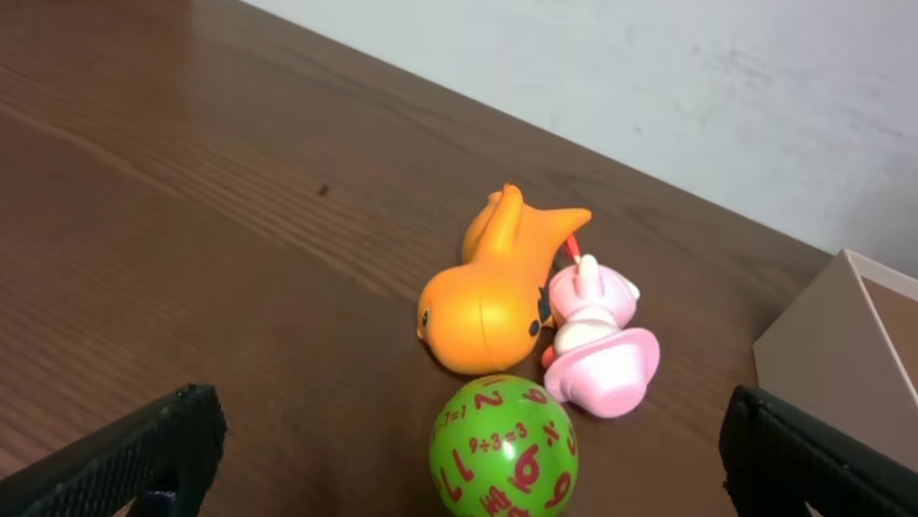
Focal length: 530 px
Q: In the gripper frame, how far must I translate up or down so I'm aligned with the green ball?
A: down: 103mm
Q: Determine the left-right offset of the yellow toy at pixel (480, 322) from the fingertips.
A: right: 8mm
Q: Would a 100mm advance of the TCP along its approach vector fall short of the yellow toy? Answer yes or no.
A: yes
